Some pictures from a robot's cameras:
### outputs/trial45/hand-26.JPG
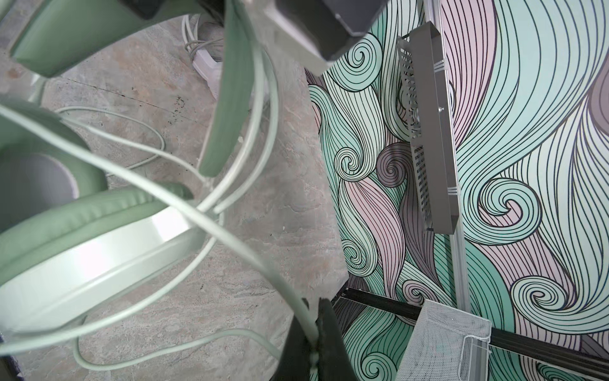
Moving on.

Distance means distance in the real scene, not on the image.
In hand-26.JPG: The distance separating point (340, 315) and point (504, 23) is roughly 88.5 cm.
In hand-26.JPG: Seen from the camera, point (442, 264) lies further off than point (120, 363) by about 30.5 cm.
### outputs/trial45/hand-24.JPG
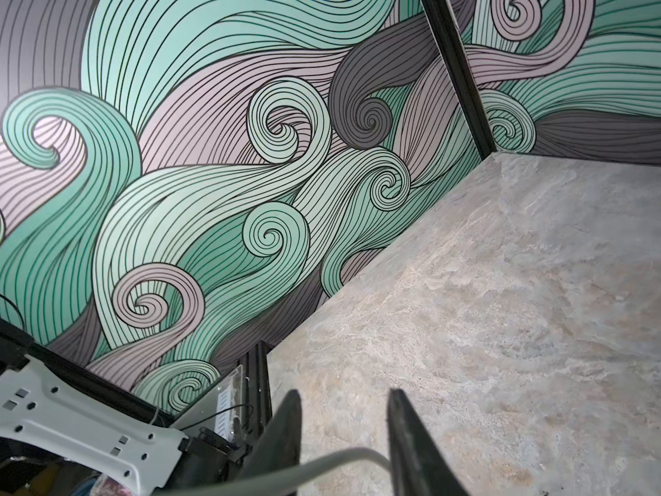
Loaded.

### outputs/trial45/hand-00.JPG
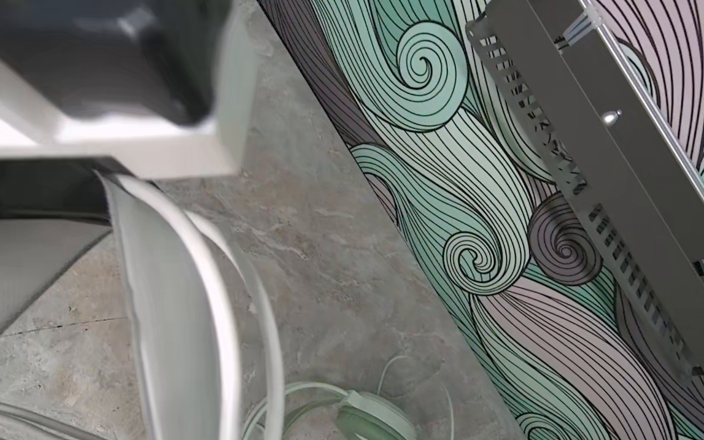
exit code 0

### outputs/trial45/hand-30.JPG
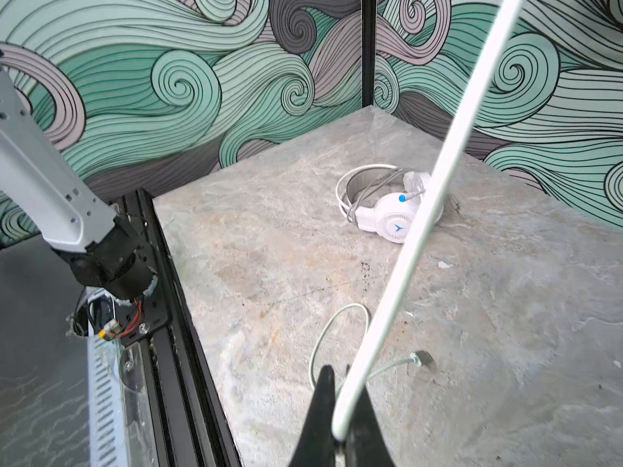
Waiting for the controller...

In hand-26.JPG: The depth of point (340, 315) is 79.1 cm.
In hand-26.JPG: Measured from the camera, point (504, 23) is 44.0 cm away.
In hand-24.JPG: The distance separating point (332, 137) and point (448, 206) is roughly 29.7 cm.
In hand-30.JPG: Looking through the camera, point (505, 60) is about 50.6 cm away.
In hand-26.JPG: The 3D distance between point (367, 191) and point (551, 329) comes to 54.0 cm.
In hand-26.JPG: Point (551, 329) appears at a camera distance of 51.6 cm.
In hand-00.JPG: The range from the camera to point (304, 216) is 65.4 cm.
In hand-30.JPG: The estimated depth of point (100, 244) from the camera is 39.0 cm.
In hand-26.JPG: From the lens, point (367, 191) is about 73.1 cm away.
